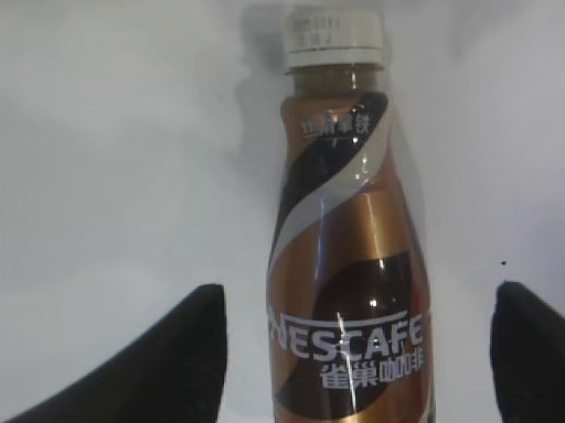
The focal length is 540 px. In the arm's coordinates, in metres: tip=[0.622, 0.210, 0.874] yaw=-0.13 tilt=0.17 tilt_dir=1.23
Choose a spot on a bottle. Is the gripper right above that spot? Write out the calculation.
Bottle: at (348, 299)
Where the gripper would land: (353, 249)
Offset right in the image ≈ -0.002 m
Offset up in the image ≈ -0.014 m
Image right, in the arm's axes = (cos(yaw), sin(yaw)) = (cos(-0.13), sin(-0.13)) = (0.992, -0.130)
Image up, in the arm's axes = (-sin(yaw), cos(yaw)) = (0.130, 0.992)
Move = offset right × image right + offset up × image up = -0.002 × (0.992, -0.130) + (-0.014) × (0.130, 0.992) = (-0.004, -0.014) m
Target = tip + move = (0.622, 0.210) + (-0.004, -0.014) = (0.618, 0.196) m
Distance to move = √((-0.004)² + (-0.014)²) = 0.015 m
Lined up (within 0.02 m)? 0.015 < 0.02, so yes
